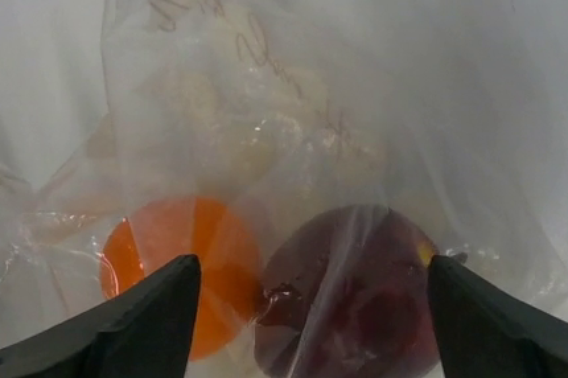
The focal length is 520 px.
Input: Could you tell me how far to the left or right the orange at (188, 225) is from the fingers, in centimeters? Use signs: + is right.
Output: -5.7
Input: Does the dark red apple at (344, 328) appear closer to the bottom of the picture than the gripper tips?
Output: yes
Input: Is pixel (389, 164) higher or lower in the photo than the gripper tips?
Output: higher
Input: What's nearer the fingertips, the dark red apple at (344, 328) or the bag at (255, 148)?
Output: dark red apple
